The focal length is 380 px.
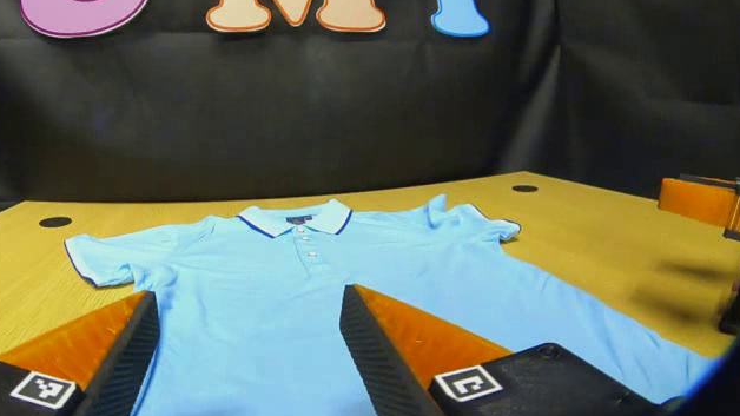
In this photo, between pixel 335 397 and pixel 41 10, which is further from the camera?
pixel 41 10

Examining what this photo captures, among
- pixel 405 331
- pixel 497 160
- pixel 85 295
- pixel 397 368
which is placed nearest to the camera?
pixel 397 368

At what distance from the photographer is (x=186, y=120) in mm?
566

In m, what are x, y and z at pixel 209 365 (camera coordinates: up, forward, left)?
(-0.115, 0.200, 0.087)

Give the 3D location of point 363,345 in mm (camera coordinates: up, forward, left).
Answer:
(-55, 125, -1)

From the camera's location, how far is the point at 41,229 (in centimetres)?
38.2

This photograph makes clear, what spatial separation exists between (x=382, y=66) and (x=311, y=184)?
0.29m

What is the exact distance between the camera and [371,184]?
0.74 metres

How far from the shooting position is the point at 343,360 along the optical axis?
0.22m

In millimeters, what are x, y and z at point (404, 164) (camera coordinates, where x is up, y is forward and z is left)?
(95, 750, -71)

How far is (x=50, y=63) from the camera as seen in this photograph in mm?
424

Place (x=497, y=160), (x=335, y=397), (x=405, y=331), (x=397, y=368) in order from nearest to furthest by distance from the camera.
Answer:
(x=397, y=368) < (x=405, y=331) < (x=335, y=397) < (x=497, y=160)

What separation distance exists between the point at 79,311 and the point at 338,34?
0.63m

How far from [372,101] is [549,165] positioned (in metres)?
0.54

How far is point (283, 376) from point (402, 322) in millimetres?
117

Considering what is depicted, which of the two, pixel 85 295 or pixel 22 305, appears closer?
pixel 22 305

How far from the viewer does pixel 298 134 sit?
64.9 cm

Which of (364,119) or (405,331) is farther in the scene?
(364,119)

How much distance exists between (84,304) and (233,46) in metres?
0.53

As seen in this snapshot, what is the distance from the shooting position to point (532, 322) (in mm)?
257

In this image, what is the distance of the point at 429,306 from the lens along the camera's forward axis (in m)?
0.29

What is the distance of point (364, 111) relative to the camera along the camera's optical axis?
0.68m

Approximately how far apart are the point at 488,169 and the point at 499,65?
0.26 m
